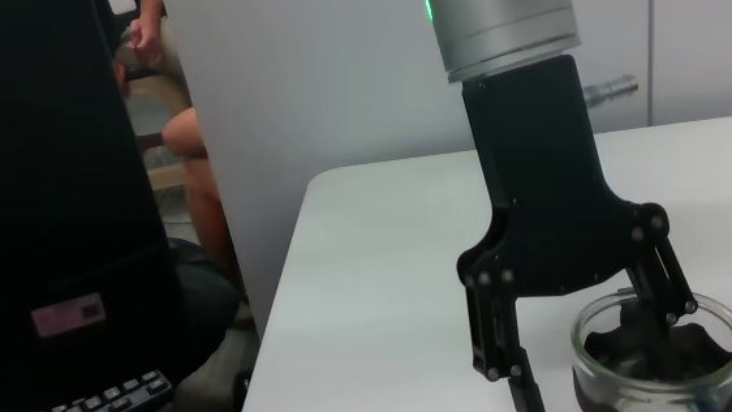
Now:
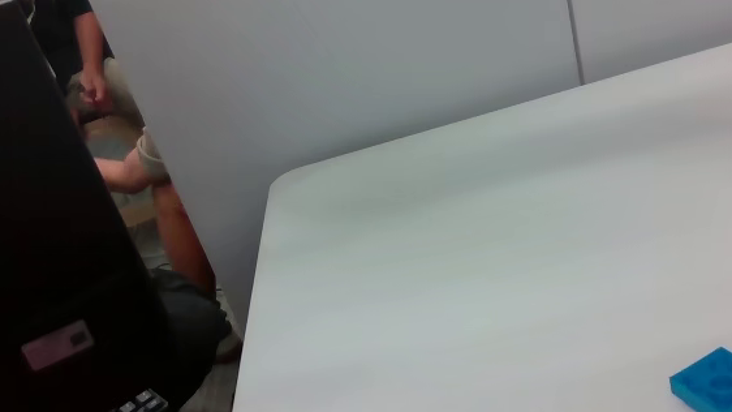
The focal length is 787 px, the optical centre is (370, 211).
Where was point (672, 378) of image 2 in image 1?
out of view
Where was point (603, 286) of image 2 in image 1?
hidden
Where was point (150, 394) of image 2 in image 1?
[155, 374]
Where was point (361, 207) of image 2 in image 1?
[400, 221]
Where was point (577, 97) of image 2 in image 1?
[644, 138]
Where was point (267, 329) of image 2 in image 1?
[286, 337]
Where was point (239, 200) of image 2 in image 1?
[274, 191]
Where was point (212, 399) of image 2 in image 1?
[215, 377]
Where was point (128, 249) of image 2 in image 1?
[154, 227]
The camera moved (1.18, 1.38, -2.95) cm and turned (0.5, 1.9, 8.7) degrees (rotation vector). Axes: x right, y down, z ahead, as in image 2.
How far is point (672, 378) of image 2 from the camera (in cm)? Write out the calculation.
Match in image 1: out of view, so can't triangulate
Depth ≈ 36.5 cm
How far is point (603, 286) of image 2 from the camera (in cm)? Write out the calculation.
Match in image 1: hidden, so can't triangulate
Depth ≈ 45.1 cm
